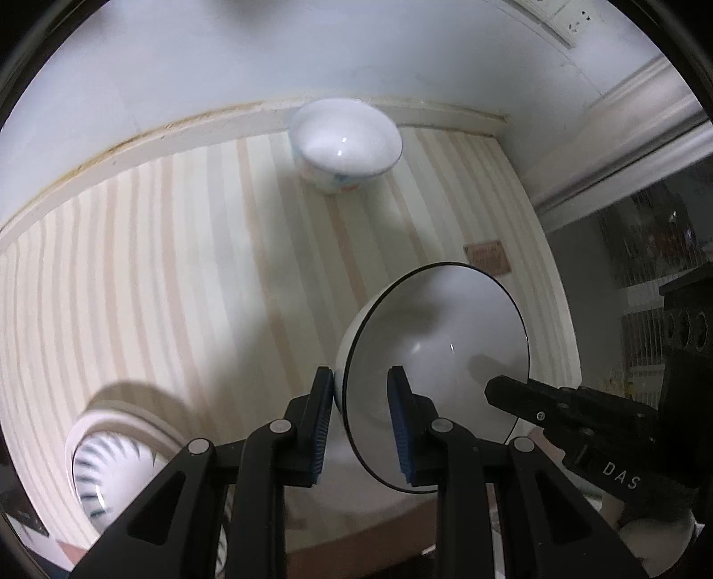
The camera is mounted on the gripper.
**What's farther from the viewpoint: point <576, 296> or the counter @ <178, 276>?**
point <576, 296>

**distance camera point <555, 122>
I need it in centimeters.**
31.9

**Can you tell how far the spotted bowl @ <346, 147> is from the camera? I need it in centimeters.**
31.4

